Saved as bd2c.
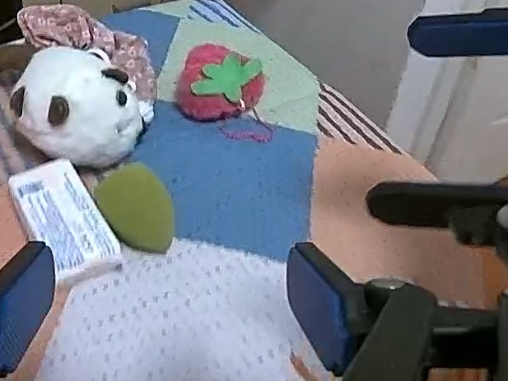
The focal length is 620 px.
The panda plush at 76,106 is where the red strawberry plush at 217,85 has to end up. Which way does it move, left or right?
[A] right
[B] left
B
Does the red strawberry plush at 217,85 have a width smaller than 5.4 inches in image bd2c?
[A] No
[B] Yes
B
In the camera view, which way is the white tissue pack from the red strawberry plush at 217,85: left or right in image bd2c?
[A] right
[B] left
B
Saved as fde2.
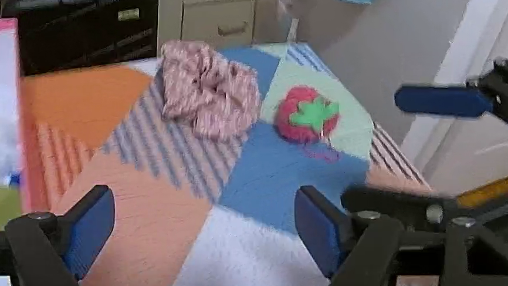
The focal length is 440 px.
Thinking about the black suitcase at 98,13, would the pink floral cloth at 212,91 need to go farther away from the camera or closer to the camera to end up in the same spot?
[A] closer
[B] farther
B
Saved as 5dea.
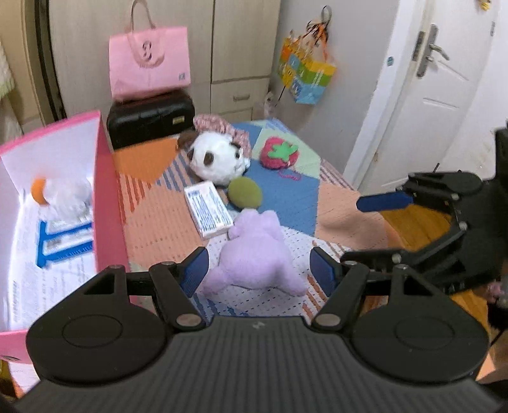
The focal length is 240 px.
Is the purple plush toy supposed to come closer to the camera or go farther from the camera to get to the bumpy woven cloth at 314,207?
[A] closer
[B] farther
B
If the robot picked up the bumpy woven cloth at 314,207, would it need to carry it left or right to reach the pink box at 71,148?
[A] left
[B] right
A
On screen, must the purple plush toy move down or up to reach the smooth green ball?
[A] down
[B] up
B
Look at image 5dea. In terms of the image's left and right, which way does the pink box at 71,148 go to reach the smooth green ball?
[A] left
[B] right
B
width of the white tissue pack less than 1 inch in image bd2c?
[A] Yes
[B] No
B
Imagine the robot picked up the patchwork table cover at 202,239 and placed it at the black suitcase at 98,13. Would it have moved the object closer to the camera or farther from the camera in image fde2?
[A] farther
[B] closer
A
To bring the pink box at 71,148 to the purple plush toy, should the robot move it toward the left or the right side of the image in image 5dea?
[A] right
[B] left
A
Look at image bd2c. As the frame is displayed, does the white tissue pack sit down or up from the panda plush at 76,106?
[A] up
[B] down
B
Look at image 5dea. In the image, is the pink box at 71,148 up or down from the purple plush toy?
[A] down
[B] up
B
